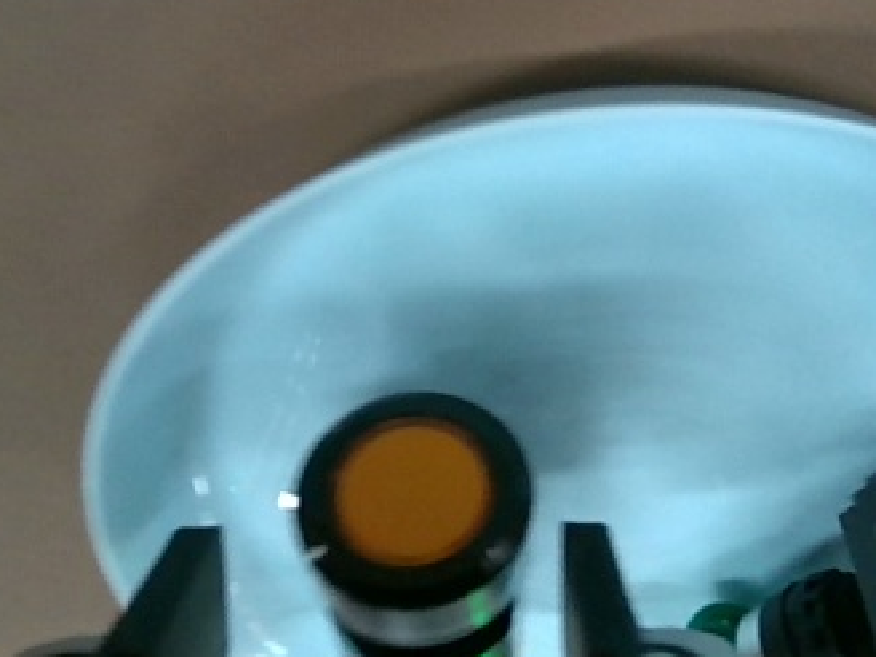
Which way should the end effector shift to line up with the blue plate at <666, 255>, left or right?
right
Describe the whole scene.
A pale blue, shiny oval dish sits on a plain brown surface. In it, between two dark gripper fingers, is a rounded black object with an orange circle on top and a silver band below. Part of another black object and something green can be seen at the lower right.
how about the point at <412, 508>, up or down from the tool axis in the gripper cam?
up
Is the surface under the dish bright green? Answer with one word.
No
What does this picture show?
It shows a gripper over a light blue dish, with a black object topped by an orange circle between its fingers.
